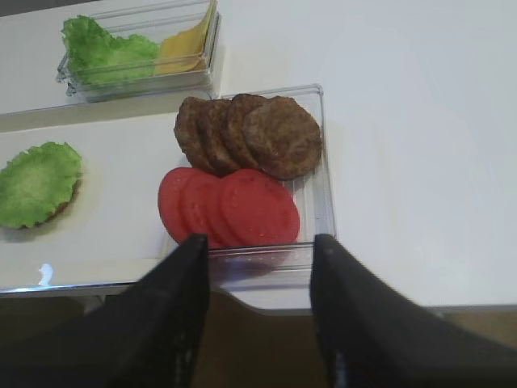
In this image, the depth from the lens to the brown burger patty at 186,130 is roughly 37.7 centimetres.
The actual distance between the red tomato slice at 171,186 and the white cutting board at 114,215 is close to 12.3 centimetres.
